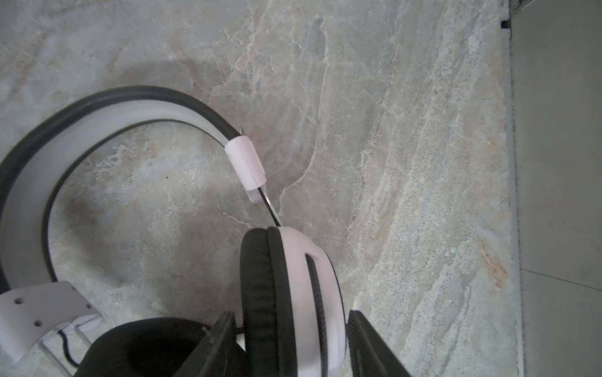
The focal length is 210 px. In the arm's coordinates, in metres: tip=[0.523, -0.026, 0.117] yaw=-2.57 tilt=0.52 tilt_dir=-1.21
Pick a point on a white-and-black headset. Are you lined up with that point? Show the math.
White-and-black headset: pixel (293, 314)
Spot straight below the gripper: (287, 324)
Error right in the image ≈ 0.003 m
Error up in the image ≈ 0.004 m
Image right, in the arm's axes = (cos(yaw), sin(yaw)) = (cos(-2.57), sin(-2.57)) = (-0.841, -0.541)
Image up, in the arm's axes = (-sin(yaw), cos(yaw)) = (0.541, -0.841)
Move = error right · image right + error up · image up = 0.003 · (-0.841, -0.541) + 0.004 · (0.541, -0.841) = (0.000, -0.005) m
Target = tip + move = (0.523, -0.026) + (0.000, -0.005) = (0.523, -0.031) m
Length of the move = √(0.000² + (-0.005)²) = 0.005 m
Lined up (within 0.02 m)? 0.005 < 0.02, so yes
